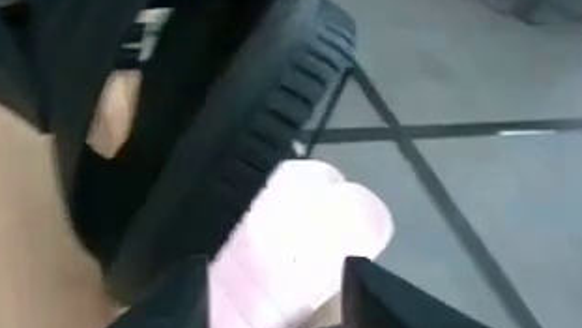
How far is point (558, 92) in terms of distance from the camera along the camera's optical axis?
2.970 metres

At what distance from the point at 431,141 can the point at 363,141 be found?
29.6 centimetres

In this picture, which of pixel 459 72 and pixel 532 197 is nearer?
pixel 532 197

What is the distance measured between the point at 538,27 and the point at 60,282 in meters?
3.369

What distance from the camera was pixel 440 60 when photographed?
9.334 ft

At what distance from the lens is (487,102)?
2.726 m

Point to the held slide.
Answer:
(199,87)

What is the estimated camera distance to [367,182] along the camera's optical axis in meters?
2.114

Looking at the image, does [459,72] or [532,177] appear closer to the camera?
[532,177]

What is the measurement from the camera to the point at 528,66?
3067 millimetres

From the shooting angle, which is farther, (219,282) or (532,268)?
(532,268)

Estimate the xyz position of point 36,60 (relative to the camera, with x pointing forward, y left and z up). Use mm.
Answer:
(204, 88, 36)

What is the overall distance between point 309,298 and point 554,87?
9.328 ft

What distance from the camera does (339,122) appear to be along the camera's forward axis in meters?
2.298

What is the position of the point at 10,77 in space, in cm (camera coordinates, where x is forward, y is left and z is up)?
(20.8, 9.9, 3.0)

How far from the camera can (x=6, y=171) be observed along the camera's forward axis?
1.913 feet

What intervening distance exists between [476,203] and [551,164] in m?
0.516

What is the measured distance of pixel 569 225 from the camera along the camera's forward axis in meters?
2.289
